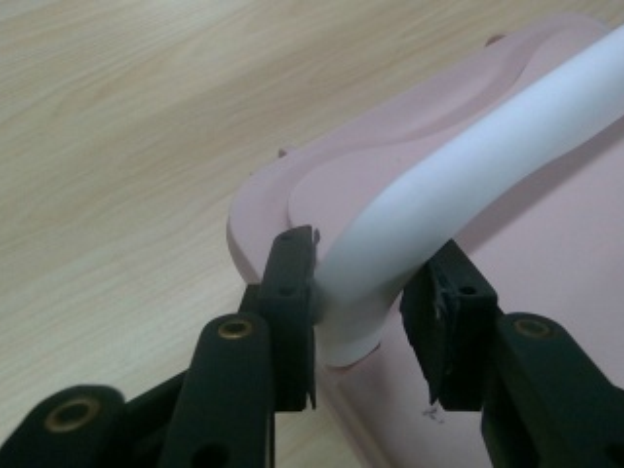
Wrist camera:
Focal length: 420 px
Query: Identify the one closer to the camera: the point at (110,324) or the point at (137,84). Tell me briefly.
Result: Pretty sure it's the point at (110,324).
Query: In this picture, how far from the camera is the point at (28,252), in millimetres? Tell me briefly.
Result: Around 289 millimetres.
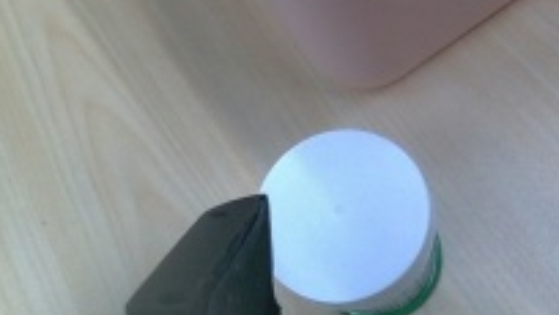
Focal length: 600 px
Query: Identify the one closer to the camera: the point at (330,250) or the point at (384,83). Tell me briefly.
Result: Pretty sure it's the point at (330,250).
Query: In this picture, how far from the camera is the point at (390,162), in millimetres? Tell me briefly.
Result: Around 132 millimetres.
